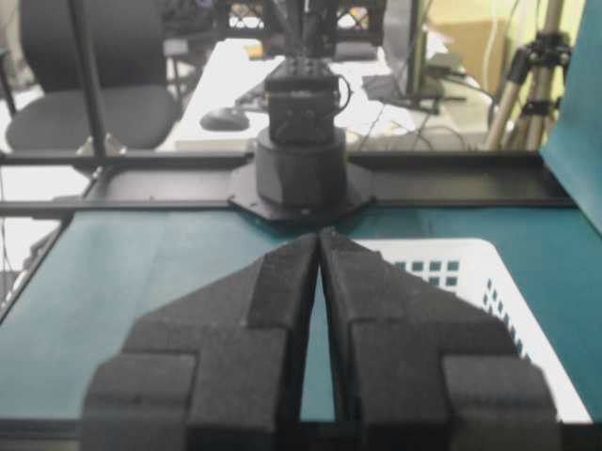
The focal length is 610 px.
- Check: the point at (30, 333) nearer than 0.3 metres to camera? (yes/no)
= no
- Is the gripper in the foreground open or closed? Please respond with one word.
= Closed
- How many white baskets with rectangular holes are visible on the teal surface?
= One
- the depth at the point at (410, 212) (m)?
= 0.81
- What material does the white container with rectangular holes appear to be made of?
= Plastic
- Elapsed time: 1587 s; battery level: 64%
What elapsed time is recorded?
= 1587 s
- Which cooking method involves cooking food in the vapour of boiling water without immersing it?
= Steaming
